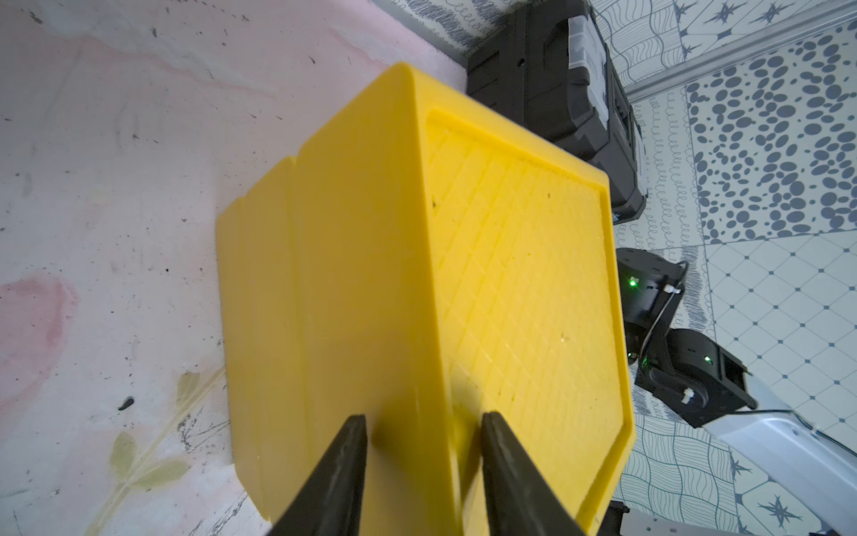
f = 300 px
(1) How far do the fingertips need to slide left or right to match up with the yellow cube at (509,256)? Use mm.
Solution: Right: 32 mm.
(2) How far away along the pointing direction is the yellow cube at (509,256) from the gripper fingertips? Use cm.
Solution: Approx. 4.1 cm.
